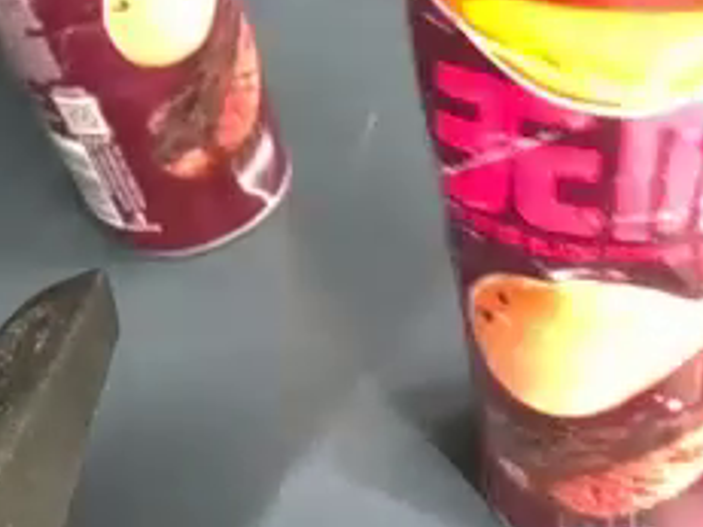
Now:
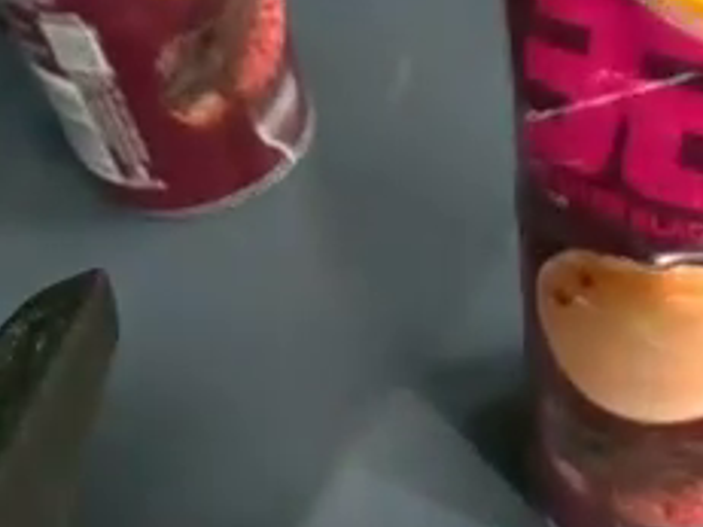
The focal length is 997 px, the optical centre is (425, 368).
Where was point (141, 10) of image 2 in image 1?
[133, 82]
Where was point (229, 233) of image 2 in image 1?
[217, 268]
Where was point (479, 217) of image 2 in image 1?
[430, 249]
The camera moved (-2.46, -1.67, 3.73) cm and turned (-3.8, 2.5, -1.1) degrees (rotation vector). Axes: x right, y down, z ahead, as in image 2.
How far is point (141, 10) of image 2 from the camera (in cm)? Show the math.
Same point in image 1: (133, 82)
Lens distortion: small
Corrected for the turn = (133, 82) rotated by (3.8, -2.5, 1.1) degrees = (84, -2)
Shift in x = 84 − 141 = -57 px
Pixels from centre = 84 − 425 = -341 px
Depth = (focal length × move right − pixels from centre × move ahead) / shift = (997 × (-2.46) − (-341) × 3.73) / (-57) = (-2452.62 − (-1271.93)) / (-57) = -1180.69 / (-57) = 20.7 cm
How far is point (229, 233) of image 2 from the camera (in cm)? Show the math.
Same point in image 1: (217, 268)
Lens distortion: small
Corrected for the turn = (217, 268) rotated by (3.8, -2.5, 1.1) degrees = (172, 195)
Shift in x = 172 − 229 = -57 px
Pixels from centre = 172 − 425 = -253 px
Depth = (focal length × move right − pixels from centre × move ahead) / shift = (997 × (-2.46) − (-253) × 3.73) / (-57) = (-2452.62 − (-943.69)) / (-57) = -1508.93 / (-57) = 26.5 cm
